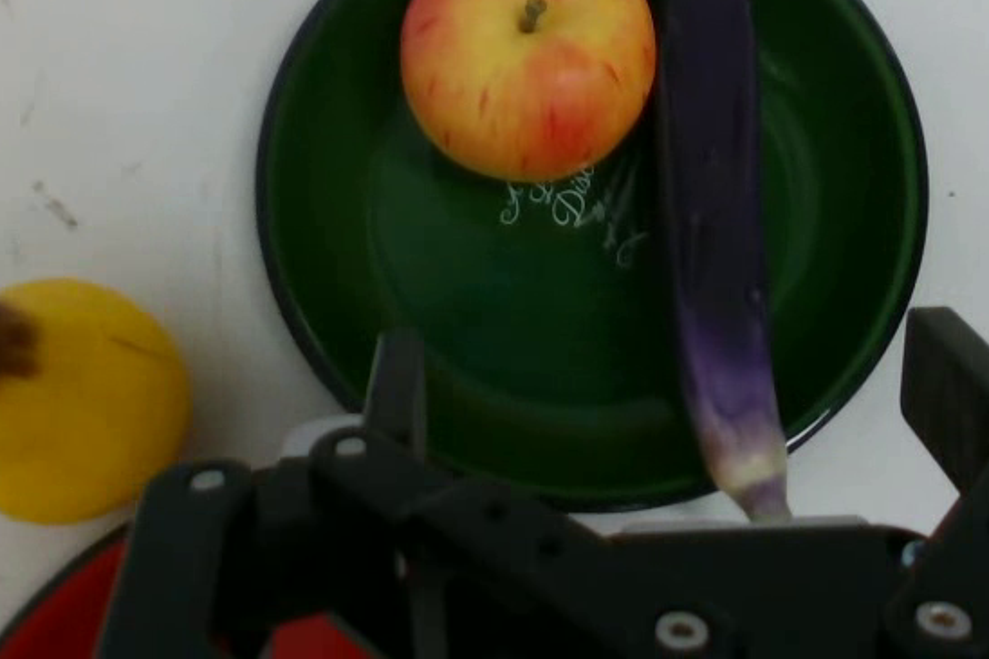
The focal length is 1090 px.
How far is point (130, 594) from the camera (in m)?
0.108
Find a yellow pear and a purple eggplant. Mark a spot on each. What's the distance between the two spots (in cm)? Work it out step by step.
Yellow pear: at (58, 396), depth ≈ 31.0 cm
Purple eggplant: at (715, 244), depth ≈ 33.9 cm
Difference across the image ≈ 19.6 cm
Depth difference = 33.9 - 31.0 = 2.9 cm
Total distance = √(difference across the image² + depth difference²) = √(19.6² + 2.9²) = 19.8 cm
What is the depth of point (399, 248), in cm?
39.0
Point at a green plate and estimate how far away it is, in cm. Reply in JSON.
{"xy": [448, 318], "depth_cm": 38.2}
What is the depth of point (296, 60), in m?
0.378
